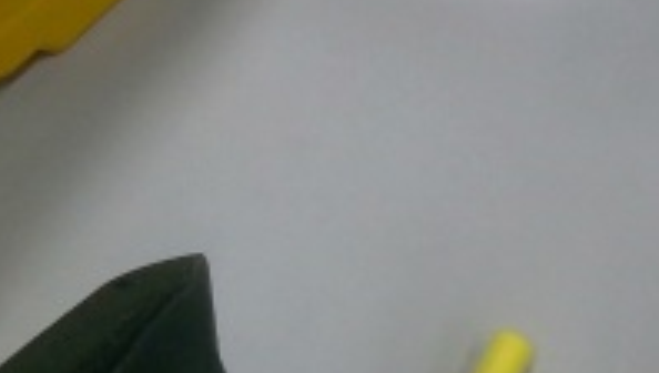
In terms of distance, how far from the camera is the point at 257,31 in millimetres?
304

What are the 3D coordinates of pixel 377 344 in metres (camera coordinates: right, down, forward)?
(0.014, 0.045, 0.206)

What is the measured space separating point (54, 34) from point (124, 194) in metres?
0.081

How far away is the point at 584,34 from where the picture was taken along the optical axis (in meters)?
0.296

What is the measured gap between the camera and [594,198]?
237 millimetres

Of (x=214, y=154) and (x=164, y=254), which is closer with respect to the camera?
(x=164, y=254)

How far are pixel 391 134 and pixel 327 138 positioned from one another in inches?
0.88

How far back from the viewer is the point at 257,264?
22.8 cm

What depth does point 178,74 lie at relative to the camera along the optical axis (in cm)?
28.8

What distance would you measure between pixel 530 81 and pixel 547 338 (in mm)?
115

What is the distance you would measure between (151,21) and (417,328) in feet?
0.573

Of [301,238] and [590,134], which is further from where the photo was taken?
[590,134]

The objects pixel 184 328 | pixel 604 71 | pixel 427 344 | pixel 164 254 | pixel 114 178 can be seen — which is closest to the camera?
pixel 184 328

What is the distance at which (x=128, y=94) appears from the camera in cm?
28.2

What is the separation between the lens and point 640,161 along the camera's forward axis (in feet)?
0.810

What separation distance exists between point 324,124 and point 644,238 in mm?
119

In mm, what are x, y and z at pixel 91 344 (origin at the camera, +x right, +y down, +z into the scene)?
(-23, 16, 75)

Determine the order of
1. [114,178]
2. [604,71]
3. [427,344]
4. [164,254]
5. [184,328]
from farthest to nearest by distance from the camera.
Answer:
[604,71] → [114,178] → [164,254] → [427,344] → [184,328]

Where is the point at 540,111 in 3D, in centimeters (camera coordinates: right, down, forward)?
(8.0, -2.9, 26.6)

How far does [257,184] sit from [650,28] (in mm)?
180

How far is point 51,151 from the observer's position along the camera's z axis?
26.5 cm

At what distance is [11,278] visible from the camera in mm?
230
